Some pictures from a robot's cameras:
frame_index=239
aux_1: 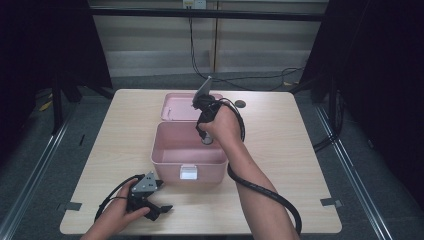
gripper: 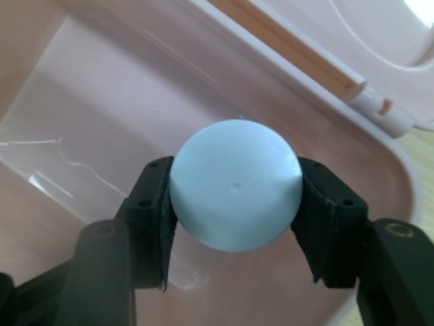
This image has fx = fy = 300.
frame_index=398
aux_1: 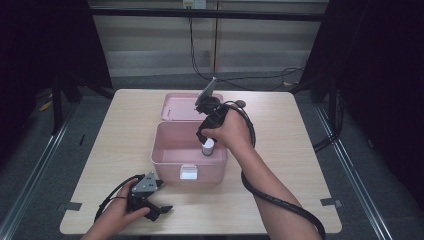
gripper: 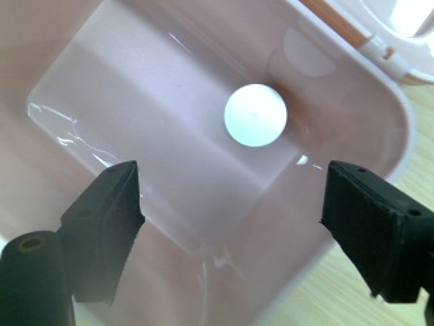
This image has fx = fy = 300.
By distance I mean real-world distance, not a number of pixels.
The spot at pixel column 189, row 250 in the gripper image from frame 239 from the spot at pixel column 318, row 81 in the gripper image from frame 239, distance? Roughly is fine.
Around 172 mm, point to point.

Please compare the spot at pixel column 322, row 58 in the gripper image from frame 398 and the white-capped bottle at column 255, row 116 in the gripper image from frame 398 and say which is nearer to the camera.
That's the spot at pixel column 322, row 58 in the gripper image from frame 398.

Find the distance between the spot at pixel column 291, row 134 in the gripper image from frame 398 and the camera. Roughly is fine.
Its depth is about 247 mm.

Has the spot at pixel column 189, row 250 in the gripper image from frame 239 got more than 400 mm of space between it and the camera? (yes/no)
No.

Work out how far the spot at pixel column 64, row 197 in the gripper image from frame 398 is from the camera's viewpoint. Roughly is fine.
188 mm or so.

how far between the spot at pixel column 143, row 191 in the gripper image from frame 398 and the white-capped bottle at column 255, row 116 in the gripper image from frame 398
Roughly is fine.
Close to 118 mm.

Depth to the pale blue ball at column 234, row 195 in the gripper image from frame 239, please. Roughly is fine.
Estimated at 86 mm.

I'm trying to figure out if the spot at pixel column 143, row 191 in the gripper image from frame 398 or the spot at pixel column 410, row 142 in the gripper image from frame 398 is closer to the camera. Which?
The spot at pixel column 410, row 142 in the gripper image from frame 398 is nearer the lens.

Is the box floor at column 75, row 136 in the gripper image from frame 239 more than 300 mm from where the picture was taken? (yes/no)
No.

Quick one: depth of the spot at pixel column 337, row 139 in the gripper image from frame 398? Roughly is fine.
Close to 193 mm.

